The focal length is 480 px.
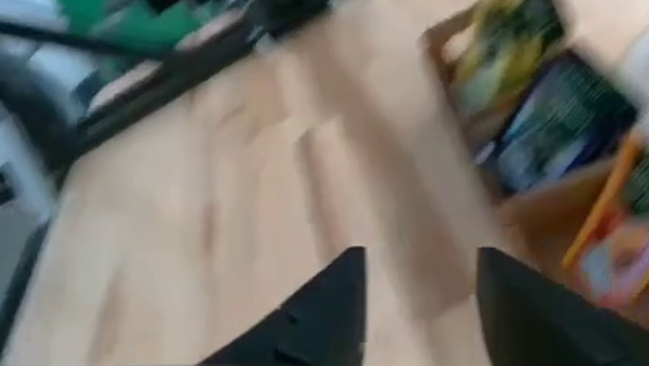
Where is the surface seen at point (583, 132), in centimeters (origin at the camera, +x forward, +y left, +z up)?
(21.8, -12.5, 2.5)

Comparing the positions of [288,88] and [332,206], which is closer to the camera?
[332,206]

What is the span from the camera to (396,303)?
0.28 metres

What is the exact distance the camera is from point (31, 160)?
0.63m

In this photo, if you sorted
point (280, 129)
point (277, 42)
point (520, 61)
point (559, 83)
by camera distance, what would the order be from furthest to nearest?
1. point (277, 42)
2. point (280, 129)
3. point (520, 61)
4. point (559, 83)

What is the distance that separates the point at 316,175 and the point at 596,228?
23.9 cm

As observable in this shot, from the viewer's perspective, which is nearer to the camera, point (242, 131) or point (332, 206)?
point (332, 206)

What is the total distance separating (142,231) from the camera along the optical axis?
1.577 feet

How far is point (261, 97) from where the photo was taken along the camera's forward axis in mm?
536

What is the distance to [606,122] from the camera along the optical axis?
212 mm

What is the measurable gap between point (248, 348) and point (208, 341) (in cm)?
30.4

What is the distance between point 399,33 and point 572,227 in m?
0.30

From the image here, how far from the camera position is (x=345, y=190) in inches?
14.57

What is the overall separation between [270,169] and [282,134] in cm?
4.4

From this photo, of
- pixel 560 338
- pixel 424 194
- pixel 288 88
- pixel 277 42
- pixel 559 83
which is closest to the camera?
pixel 560 338

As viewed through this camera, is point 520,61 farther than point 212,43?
No

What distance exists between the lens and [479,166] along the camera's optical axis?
258 mm

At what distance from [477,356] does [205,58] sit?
512 mm

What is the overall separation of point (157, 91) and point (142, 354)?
37.9 centimetres

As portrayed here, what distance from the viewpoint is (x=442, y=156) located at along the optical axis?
0.34m

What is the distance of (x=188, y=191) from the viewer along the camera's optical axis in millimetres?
487

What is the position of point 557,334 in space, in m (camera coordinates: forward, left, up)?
(0.063, -0.033, -0.021)

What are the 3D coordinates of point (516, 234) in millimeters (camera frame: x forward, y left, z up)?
(231, -97, -26)
